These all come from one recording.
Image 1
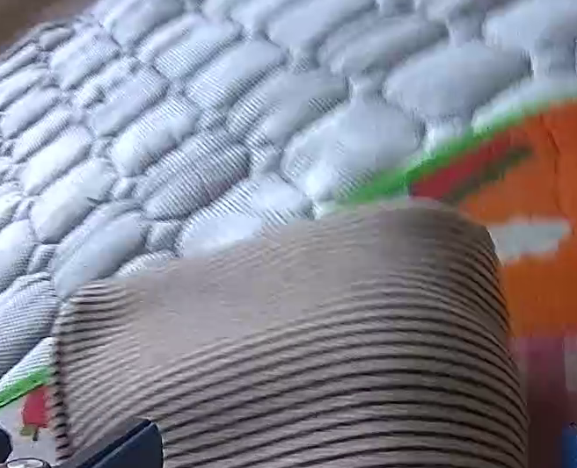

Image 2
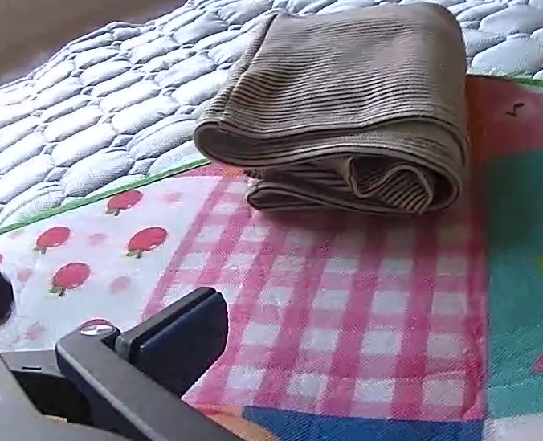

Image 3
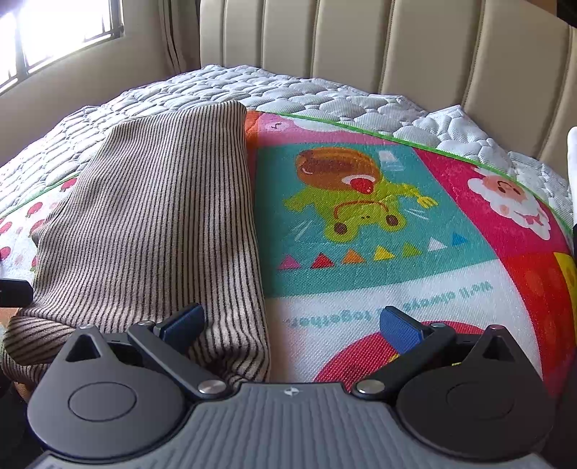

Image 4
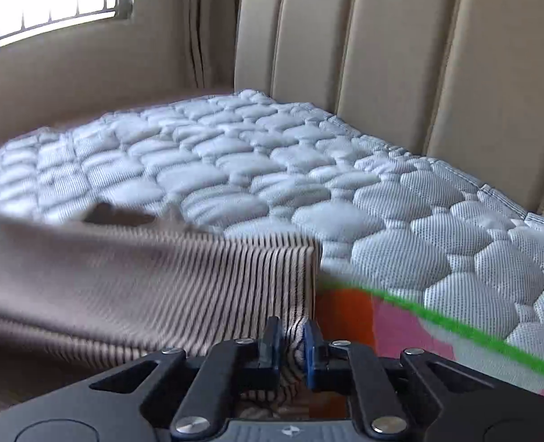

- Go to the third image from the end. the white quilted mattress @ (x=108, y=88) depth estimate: 0.689m.
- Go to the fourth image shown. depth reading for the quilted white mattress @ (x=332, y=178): 0.353m.
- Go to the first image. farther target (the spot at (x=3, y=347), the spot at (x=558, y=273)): The spot at (x=3, y=347).
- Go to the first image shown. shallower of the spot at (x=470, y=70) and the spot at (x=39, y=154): The spot at (x=470, y=70).
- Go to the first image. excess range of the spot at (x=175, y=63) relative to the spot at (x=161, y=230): 0.131m.
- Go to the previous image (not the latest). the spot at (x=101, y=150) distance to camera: 0.230m.
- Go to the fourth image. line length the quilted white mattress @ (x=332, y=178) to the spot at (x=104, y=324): 0.276m.
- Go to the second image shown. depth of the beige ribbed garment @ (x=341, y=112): 0.352m.
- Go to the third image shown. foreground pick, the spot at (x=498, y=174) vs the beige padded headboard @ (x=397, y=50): The spot at (x=498, y=174).
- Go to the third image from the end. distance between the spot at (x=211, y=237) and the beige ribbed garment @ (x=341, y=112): 0.112m.
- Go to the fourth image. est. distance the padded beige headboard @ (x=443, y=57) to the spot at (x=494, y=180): 0.179m.
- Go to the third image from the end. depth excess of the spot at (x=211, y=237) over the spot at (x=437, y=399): 0.135m.
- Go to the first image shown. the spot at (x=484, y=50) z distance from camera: 0.337m.
